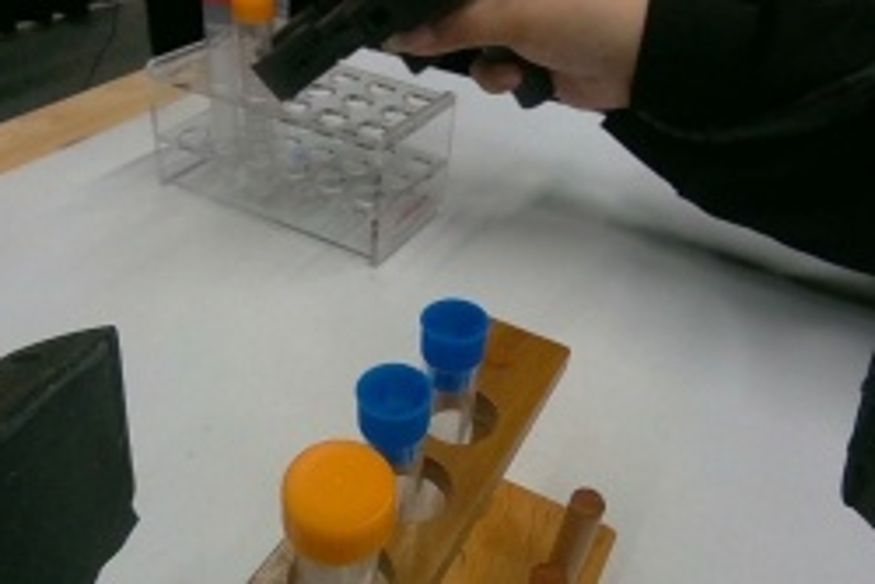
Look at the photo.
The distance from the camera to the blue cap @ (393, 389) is sixteen centimetres.
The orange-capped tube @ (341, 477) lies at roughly fourteen centimetres from the camera.
